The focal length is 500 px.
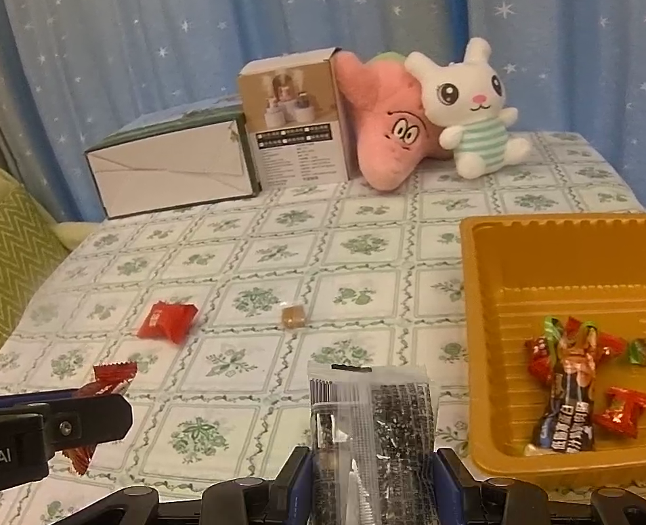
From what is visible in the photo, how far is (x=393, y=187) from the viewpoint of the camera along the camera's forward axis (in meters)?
0.652

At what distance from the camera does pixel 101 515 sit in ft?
0.252

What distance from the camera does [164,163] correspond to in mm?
735

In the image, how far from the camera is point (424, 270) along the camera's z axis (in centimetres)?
49.6

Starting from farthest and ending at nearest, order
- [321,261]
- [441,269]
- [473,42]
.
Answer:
1. [473,42]
2. [321,261]
3. [441,269]

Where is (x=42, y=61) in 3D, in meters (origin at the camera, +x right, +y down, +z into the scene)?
(-0.803, -0.597, 1.211)

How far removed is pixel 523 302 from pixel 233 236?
0.368 m

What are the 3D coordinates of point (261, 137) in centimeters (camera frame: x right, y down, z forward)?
(-9.0, -18.0, 71.5)

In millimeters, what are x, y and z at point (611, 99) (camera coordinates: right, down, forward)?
(499, -311, 769)

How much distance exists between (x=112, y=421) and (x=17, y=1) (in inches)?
58.16

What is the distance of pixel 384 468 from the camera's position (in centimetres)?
12.7

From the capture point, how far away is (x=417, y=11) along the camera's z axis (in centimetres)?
75.5

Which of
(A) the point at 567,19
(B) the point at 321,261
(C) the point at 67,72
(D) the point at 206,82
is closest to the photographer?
(B) the point at 321,261

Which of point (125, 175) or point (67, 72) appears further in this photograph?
point (67, 72)

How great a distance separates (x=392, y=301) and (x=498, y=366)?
0.136 meters

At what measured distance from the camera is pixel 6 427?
0.362ft

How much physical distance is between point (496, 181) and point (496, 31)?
293mm

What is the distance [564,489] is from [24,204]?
149.3cm

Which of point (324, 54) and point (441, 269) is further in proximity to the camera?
point (324, 54)

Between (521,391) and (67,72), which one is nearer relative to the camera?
(521,391)

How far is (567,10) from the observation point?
0.690m

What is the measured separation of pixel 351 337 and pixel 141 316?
9.69 inches

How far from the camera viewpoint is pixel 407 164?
66.3 centimetres
